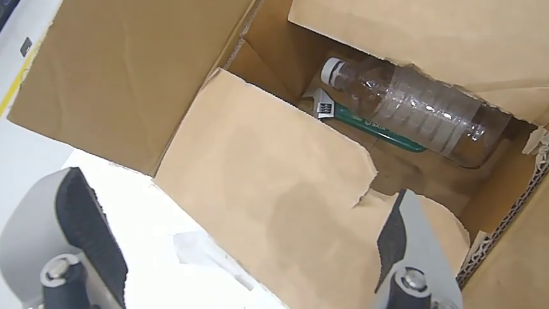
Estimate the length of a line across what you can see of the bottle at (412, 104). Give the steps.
Physical size ≈ 17.7 cm
Opposite edges: (326, 62), (496, 145)
Apparent size = √((496 - 326)² + (145 - 62)²) = 189 px
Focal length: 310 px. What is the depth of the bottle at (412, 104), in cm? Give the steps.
Distance = focal length × physical size / apparent size = 310 × 17.7 / 189 = 29.0 cm
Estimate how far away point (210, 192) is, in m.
0.263
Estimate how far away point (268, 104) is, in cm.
24.6
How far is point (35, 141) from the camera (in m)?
1.802
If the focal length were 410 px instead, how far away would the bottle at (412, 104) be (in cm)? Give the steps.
Distance = focal length × physical size / apparent size = 410 × 17.7 / 189 = 38.4 cm
